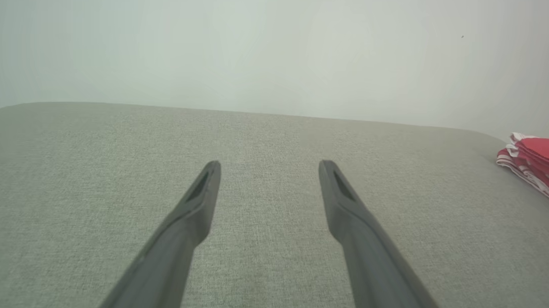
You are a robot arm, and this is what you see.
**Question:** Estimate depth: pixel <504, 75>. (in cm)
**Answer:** 71.0 cm

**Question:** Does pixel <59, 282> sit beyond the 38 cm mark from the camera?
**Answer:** No

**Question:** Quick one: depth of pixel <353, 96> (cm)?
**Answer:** 65.8 cm

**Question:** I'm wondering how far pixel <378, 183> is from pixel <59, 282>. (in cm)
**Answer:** 31.4 cm

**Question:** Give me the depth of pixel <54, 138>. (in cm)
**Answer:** 27.9 cm

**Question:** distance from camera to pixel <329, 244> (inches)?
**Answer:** 8.4 in

